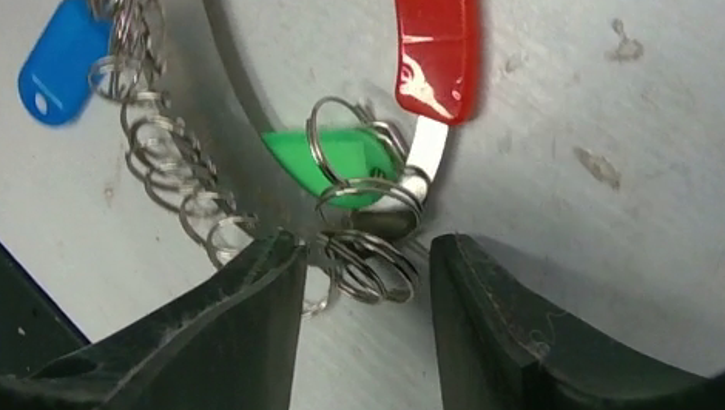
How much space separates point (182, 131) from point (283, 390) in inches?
3.48

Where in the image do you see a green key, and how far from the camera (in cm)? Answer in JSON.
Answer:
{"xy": [337, 159], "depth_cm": 15.8}

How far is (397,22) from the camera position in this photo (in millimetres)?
144

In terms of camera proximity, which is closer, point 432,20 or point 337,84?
point 432,20

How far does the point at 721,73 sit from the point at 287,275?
8.6 cm

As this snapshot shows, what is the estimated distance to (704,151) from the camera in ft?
0.390

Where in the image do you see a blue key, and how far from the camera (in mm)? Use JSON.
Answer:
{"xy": [59, 62], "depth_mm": 202}

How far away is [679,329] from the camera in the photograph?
0.426 ft

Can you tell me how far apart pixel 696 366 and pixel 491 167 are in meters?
0.056

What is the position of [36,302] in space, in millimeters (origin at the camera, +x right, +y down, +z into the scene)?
(-121, 36, 253)

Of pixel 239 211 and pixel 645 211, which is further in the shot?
pixel 239 211

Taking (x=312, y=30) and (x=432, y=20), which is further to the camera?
(x=312, y=30)

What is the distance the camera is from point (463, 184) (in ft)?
0.480

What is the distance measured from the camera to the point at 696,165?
120 millimetres

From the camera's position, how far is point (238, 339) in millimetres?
88

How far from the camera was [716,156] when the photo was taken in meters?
0.118

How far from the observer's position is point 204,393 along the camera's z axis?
7.2cm

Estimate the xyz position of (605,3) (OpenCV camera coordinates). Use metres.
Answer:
(0.045, -0.037, 0.121)

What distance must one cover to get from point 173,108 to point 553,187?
10.8 centimetres
